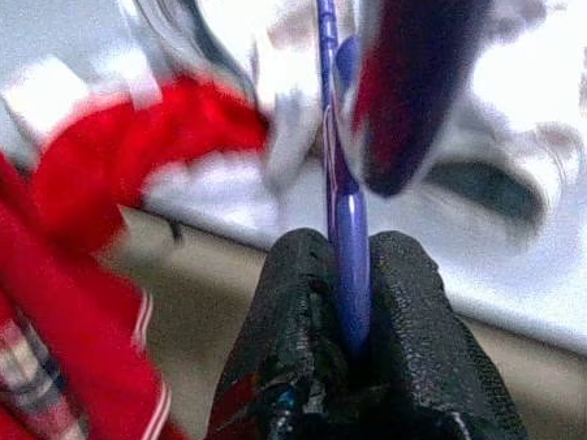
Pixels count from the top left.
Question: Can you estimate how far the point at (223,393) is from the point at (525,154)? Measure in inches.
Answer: 9.2

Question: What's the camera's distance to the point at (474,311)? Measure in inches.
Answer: 9.7

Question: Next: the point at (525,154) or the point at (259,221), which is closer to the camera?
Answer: point at (525,154)

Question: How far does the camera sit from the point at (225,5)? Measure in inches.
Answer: 14.1

